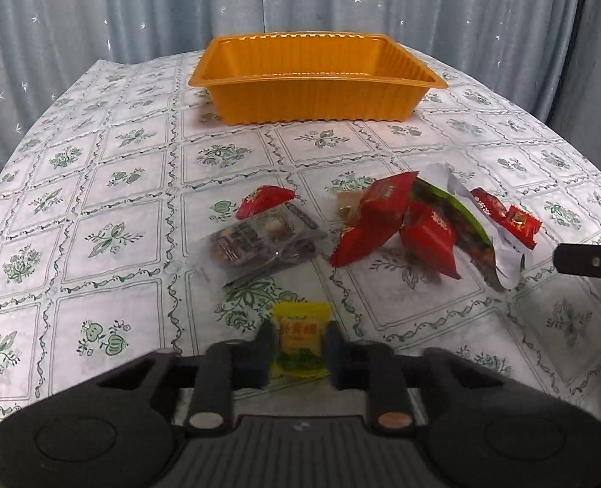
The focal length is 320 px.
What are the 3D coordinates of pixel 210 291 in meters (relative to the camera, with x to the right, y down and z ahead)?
(-0.055, 0.029, 0.191)

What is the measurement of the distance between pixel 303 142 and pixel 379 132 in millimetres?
87

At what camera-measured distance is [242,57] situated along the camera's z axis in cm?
41.8

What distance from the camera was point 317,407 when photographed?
5.63 inches

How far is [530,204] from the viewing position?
0.826ft

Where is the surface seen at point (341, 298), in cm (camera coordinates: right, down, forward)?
(2.4, 3.2, 18.8)

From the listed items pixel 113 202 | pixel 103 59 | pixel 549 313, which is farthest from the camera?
pixel 103 59

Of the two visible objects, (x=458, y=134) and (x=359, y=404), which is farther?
(x=458, y=134)

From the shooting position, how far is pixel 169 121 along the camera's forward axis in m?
0.349

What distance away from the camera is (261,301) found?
0.187m

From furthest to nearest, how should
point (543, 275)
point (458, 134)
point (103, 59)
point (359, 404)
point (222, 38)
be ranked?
point (103, 59) → point (222, 38) → point (458, 134) → point (543, 275) → point (359, 404)

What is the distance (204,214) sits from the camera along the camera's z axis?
23.9 cm

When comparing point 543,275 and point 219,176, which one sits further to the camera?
point 219,176

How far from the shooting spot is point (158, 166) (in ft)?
0.938

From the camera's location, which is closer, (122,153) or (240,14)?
(122,153)

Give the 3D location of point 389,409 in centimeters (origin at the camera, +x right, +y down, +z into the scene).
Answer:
(2.0, 3.7, 6.3)

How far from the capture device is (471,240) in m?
0.204

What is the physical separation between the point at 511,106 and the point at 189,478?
616mm

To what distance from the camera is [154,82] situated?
46.8cm

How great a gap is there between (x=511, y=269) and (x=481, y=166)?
0.157 meters

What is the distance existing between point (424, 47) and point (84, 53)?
1.007 m

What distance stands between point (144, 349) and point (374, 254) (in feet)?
0.514

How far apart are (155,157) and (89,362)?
0.216m
